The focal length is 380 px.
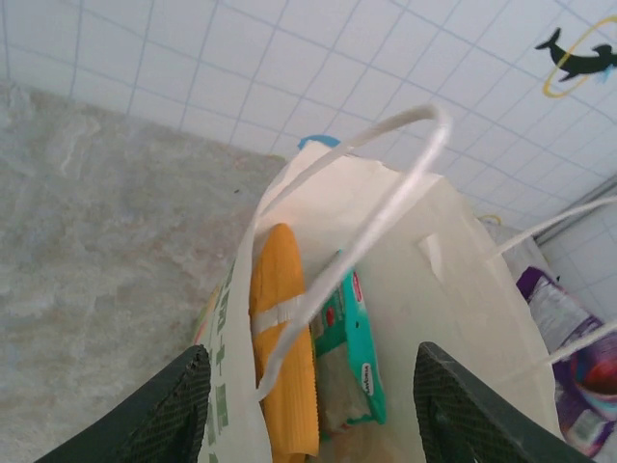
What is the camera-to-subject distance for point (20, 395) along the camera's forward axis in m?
0.30

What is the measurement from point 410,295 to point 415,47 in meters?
0.39

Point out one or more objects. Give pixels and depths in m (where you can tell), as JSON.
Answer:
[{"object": "white loop handle", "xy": [393, 201]}, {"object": "orange packet", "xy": [295, 386], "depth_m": 0.182}, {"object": "teal packet", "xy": [357, 338], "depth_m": 0.290}]

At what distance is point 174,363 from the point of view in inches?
3.19

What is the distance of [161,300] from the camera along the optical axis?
0.40 meters

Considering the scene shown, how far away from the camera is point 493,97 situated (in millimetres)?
609

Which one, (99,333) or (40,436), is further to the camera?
(99,333)

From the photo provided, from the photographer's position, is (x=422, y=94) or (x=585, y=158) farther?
(x=585, y=158)

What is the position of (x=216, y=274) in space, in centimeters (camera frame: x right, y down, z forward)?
(-10.8, 4.9, 44.8)

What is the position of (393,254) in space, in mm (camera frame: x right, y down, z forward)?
(70, 17, 308)

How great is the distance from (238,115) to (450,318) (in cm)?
45.2

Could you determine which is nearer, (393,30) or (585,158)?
(393,30)

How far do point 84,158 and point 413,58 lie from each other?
46.2cm

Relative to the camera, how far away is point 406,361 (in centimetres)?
28.0

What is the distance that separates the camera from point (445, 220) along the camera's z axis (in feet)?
0.88

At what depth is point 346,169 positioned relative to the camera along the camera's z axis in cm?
23.7

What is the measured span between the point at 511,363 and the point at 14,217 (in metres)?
0.46

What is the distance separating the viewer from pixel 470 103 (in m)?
0.61
